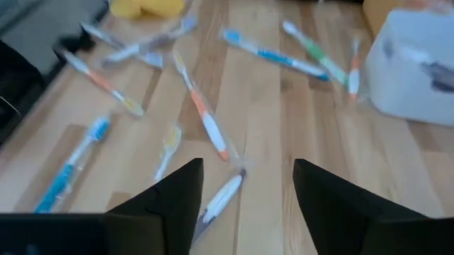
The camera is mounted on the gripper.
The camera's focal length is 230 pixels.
If the white bin at x=412, y=88 slid sideways at a constant speed, which way, left or right, would get it out of the photo sooner?
right
If this photo were printed on thin paper and viewed from the back against a light, which side would the white bin at x=412, y=88 be on, left or right?
left
